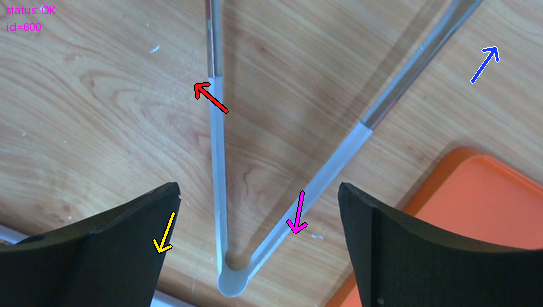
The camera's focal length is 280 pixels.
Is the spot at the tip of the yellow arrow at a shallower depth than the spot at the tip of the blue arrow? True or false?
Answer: True
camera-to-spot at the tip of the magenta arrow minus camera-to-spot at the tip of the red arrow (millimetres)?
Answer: About 32 mm
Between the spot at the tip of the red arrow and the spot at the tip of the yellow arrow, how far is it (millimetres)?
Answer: About 97 mm
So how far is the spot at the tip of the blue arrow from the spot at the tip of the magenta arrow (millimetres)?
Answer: About 172 mm
